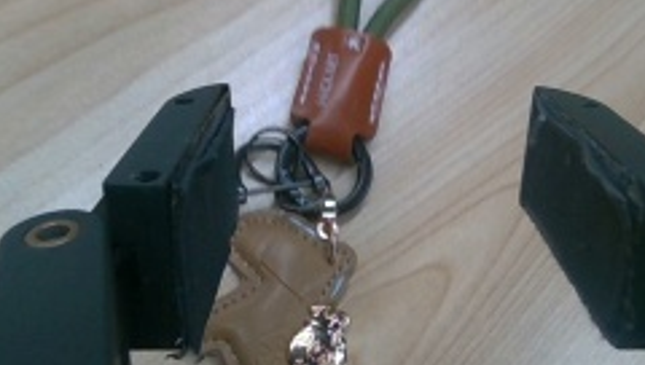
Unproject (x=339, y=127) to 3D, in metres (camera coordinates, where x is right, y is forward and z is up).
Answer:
(0.005, 0.168, 0.016)

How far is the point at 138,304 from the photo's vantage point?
8.4cm

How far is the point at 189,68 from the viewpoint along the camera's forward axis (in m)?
0.176

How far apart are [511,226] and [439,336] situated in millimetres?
41

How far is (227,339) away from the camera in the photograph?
0.488 feet

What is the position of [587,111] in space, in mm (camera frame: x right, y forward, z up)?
(45, 96, 12)

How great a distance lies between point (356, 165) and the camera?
17.4cm

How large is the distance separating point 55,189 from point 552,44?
0.553 ft

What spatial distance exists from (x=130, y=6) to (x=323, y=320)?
0.111 meters

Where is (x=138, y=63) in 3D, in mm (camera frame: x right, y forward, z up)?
(-55, 174, 36)

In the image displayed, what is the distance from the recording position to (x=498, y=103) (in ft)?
0.628

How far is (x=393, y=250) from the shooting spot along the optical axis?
0.168 m

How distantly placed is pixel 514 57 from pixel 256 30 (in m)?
0.090

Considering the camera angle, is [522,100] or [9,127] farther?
[522,100]

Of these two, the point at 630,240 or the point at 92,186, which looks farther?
the point at 92,186

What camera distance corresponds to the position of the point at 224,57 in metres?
0.179

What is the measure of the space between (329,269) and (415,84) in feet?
0.226

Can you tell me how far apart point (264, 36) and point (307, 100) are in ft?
0.099

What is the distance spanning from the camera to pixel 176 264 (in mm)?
81

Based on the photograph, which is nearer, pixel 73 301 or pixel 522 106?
pixel 73 301

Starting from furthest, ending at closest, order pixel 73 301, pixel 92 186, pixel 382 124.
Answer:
pixel 382 124
pixel 92 186
pixel 73 301

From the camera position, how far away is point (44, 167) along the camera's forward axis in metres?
0.159

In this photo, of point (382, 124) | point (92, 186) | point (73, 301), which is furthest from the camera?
point (382, 124)
